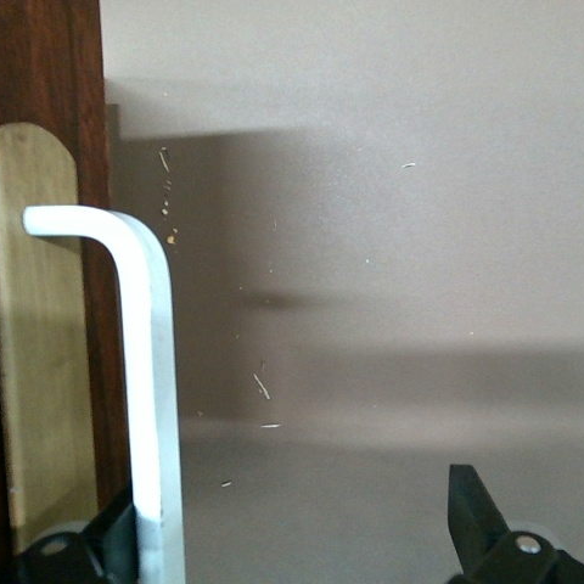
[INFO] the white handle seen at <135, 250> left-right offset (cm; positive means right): -4
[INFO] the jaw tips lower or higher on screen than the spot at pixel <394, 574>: higher
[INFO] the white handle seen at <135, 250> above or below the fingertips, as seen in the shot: above
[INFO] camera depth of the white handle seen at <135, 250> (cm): 12
